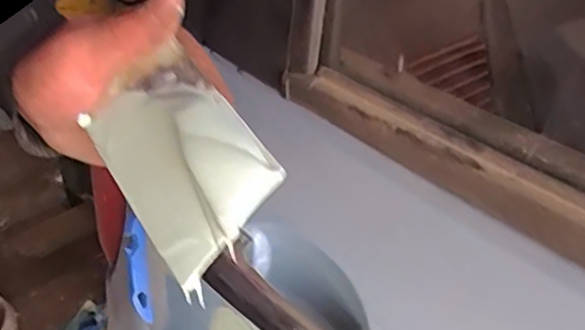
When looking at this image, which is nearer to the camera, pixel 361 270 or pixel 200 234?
pixel 200 234

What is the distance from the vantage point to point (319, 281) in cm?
37.8

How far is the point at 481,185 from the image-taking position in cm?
32.2

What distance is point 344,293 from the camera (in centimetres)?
35.9

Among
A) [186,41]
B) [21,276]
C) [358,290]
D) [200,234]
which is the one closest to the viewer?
[200,234]

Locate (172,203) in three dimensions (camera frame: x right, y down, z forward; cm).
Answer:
(-5.6, 1.8, 29.5)

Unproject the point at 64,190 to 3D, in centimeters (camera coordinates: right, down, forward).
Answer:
(-78.6, 8.7, 216.5)

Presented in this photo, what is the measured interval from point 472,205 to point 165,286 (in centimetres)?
27.1

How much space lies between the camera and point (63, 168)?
2.169 meters

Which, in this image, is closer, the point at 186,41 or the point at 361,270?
the point at 186,41

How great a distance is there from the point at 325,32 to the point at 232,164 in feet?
0.562

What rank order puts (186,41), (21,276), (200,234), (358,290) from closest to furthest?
1. (200,234)
2. (186,41)
3. (358,290)
4. (21,276)

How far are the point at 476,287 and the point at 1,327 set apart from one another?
4.337ft

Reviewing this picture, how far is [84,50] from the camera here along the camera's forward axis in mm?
315

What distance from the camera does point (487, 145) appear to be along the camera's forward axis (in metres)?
0.333

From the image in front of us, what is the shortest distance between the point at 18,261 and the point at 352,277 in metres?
1.769

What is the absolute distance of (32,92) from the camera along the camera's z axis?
33.4 centimetres

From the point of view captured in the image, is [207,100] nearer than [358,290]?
Yes

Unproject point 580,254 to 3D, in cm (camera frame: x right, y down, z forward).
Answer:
(13.2, 4.1, 28.6)

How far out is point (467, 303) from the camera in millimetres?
314

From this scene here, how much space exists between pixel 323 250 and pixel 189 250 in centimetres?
10.7

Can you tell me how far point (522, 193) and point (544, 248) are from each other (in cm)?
2.8

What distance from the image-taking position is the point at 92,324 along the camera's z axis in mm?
1651
